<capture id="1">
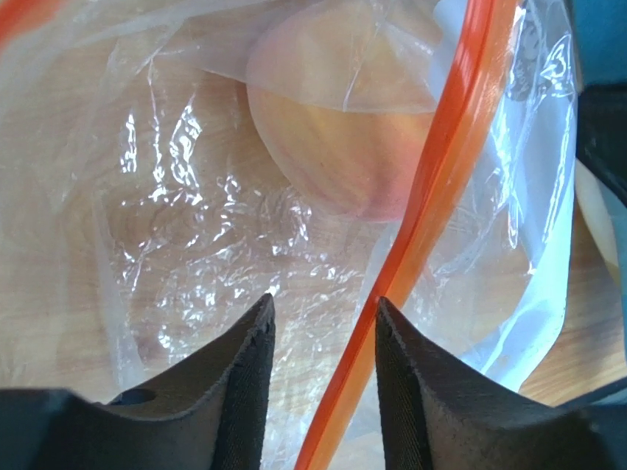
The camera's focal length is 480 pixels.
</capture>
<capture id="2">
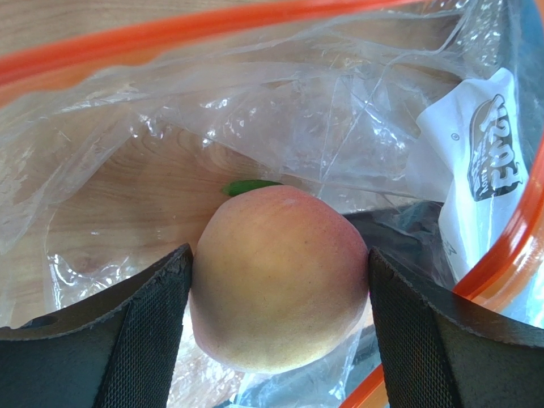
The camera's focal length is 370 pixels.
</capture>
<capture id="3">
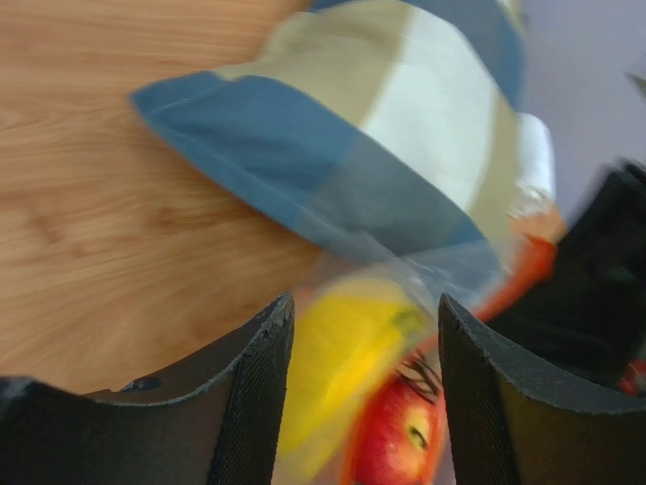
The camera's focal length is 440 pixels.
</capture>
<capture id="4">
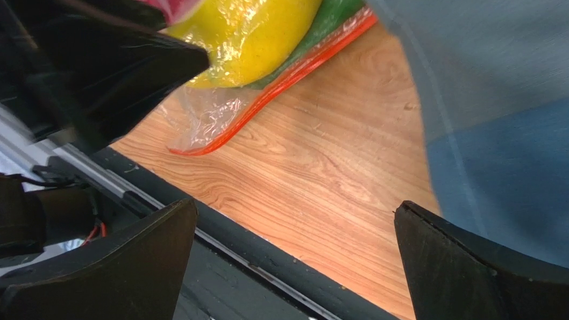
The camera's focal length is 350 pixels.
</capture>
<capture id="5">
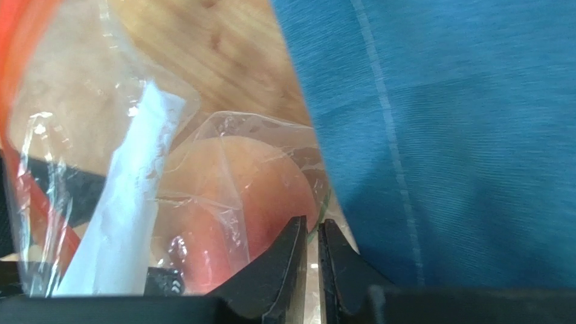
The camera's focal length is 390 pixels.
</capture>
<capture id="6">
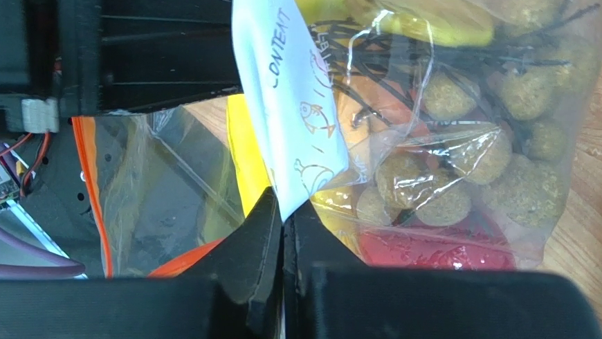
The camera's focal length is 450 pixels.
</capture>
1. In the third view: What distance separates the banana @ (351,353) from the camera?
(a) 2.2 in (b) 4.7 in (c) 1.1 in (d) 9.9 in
(d)
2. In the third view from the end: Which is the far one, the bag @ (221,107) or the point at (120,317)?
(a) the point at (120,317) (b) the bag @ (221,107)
(b)
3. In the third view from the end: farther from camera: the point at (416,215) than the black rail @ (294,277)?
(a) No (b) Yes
(a)
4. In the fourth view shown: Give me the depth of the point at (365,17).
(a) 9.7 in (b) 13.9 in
(a)
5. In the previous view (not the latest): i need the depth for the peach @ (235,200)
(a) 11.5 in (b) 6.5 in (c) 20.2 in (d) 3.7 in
(b)
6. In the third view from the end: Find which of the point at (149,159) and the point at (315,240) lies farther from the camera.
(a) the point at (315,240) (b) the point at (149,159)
(b)
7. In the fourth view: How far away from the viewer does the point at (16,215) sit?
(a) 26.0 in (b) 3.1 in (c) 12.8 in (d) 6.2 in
(c)
